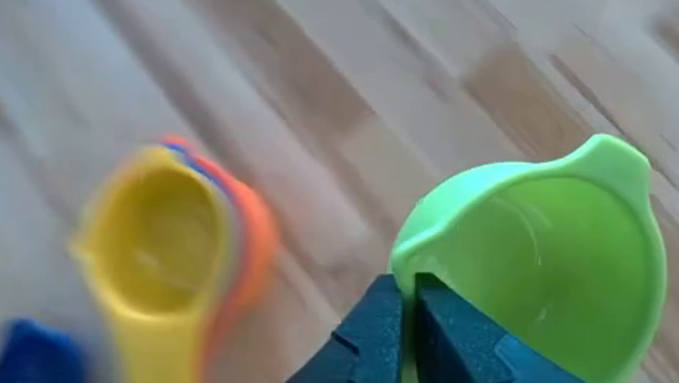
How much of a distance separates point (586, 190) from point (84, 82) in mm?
302

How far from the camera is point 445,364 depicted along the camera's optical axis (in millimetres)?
72

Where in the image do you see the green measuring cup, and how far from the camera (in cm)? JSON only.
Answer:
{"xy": [552, 271], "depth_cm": 12.7}

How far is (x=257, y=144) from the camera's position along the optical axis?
282mm

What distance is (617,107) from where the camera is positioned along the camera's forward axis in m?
0.25

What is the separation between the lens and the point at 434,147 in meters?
0.26

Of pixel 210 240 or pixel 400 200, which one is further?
pixel 400 200

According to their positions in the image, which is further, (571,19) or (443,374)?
(571,19)

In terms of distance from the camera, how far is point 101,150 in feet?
0.99

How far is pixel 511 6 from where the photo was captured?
26.6 centimetres

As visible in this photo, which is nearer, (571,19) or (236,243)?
(236,243)

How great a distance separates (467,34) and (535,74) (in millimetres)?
43

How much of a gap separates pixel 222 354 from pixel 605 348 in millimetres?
208

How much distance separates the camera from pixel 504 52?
26.3cm

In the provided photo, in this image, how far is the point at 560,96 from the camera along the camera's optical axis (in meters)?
0.25

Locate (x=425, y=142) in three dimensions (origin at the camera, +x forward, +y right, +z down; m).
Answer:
(0.264, 0.048, -0.027)

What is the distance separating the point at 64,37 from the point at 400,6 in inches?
8.47

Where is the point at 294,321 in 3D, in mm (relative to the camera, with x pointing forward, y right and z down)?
(263, -25, 72)
